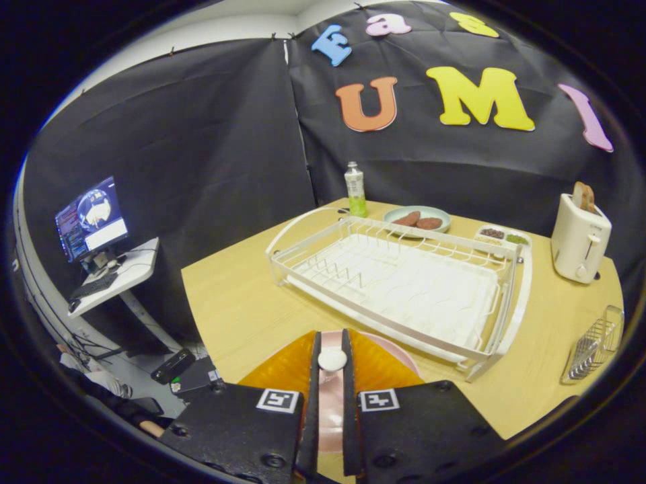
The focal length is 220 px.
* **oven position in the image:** no oven visible
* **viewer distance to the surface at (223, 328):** 33 cm
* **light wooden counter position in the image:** (233, 308)
